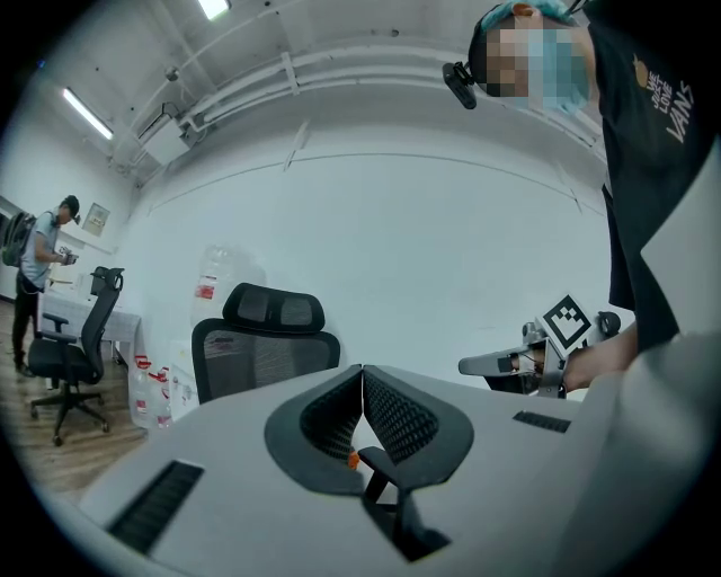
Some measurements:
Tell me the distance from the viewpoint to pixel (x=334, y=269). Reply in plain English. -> In camera coordinates, pixel (x=334, y=269) has a depth of 84.4 cm.
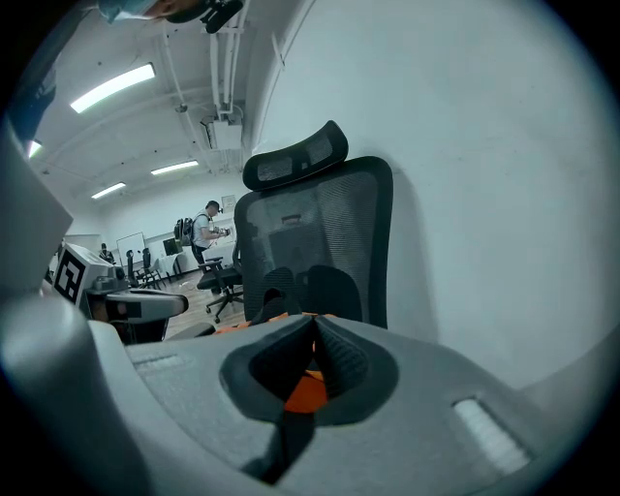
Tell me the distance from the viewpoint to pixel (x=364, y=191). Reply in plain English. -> In camera coordinates, pixel (x=364, y=191) has a depth of 36.2 cm.
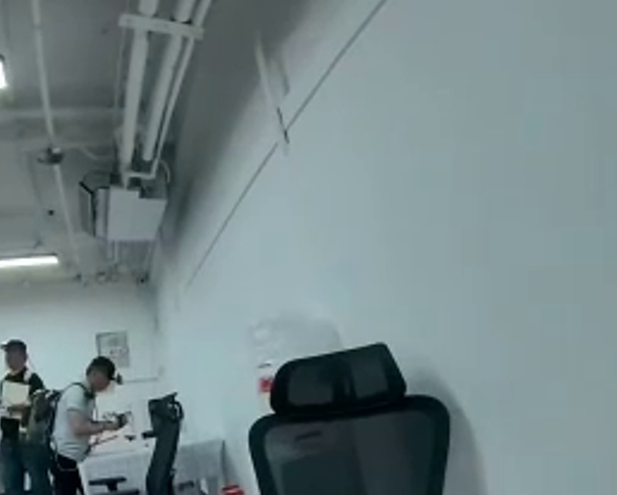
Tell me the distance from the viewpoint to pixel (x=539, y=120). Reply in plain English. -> In camera coordinates, pixel (x=539, y=120) has a depth of 72.0 cm.
